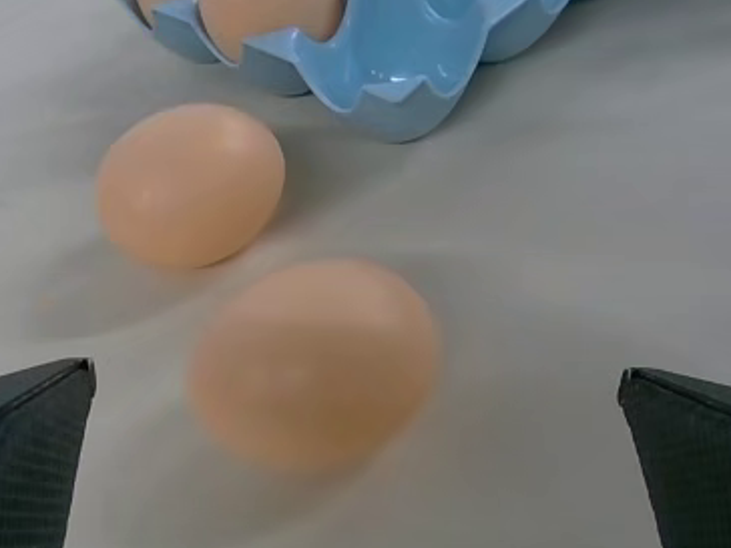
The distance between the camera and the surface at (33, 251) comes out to 241 millimetres.
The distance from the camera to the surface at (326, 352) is 147 millimetres.
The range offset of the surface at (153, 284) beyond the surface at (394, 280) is 59 millimetres.
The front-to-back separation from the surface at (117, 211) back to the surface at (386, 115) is 33 millimetres.
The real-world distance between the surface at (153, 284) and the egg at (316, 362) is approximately 96 millimetres.
